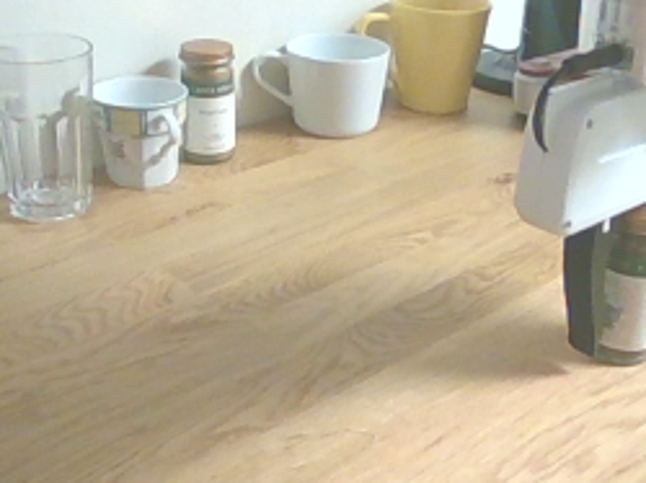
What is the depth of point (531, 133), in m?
0.544
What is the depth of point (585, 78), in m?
0.541
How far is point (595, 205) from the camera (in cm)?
55.8
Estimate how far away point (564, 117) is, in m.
0.528
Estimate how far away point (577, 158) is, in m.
0.532
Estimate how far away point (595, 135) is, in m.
0.538
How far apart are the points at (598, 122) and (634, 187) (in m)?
0.063
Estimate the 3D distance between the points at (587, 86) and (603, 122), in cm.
2.1
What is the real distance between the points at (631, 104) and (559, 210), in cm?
7.3
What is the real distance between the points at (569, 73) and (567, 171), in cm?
5.2
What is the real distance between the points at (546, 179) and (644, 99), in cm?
7.6
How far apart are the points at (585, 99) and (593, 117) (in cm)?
1.1
